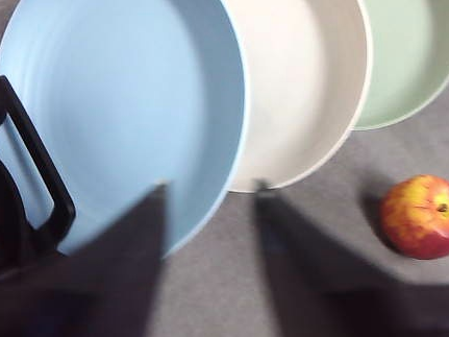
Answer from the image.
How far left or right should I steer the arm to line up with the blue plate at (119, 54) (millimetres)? Just about 61 mm to the left.
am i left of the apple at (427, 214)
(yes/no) Yes.
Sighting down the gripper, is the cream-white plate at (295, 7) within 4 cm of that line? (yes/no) No.
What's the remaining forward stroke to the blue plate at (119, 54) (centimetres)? Approximately 18.5 cm.
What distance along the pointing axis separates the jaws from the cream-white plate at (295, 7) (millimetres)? It's 247 mm.
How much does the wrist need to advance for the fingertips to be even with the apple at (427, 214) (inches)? That'd be 9.2 in.
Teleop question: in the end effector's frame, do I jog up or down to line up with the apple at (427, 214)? It's down.
